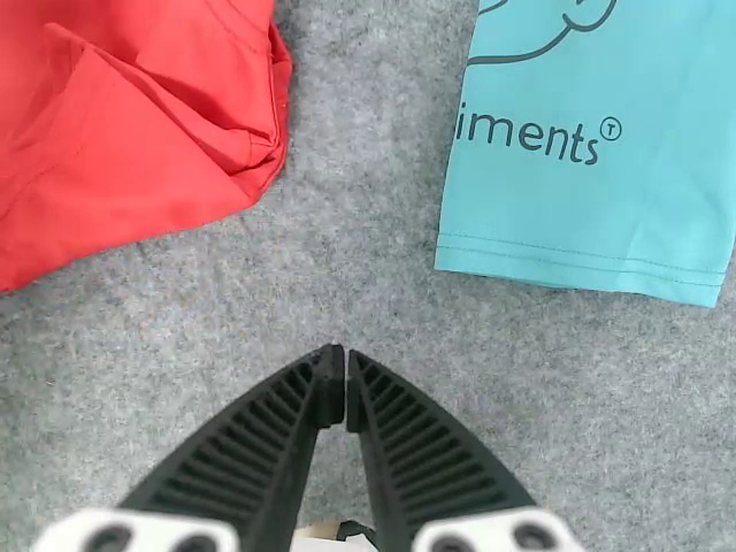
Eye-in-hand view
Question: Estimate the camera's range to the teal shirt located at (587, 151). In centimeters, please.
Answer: 24.6 cm

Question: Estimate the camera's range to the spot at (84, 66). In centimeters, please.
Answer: 23.4 cm

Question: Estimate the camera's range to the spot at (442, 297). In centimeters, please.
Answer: 27.1 cm

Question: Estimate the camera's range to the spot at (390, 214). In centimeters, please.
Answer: 26.7 cm

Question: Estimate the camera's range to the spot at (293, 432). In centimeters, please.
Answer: 10.1 cm

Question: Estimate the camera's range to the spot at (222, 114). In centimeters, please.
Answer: 23.8 cm

